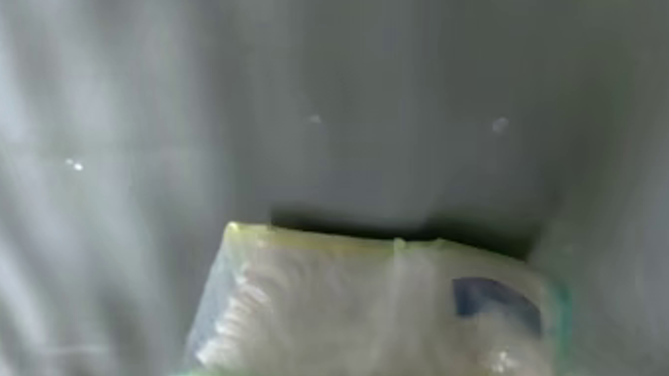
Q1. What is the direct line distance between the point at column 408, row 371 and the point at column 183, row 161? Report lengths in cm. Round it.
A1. 4 centimeters.

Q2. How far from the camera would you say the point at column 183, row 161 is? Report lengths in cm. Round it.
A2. 9 centimeters.

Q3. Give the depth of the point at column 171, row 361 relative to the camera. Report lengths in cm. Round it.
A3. 11 centimeters.

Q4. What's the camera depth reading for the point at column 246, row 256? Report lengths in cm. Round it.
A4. 9 centimeters.

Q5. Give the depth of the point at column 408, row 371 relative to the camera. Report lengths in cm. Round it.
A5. 7 centimeters.

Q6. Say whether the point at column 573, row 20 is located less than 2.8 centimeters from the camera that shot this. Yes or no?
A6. No.

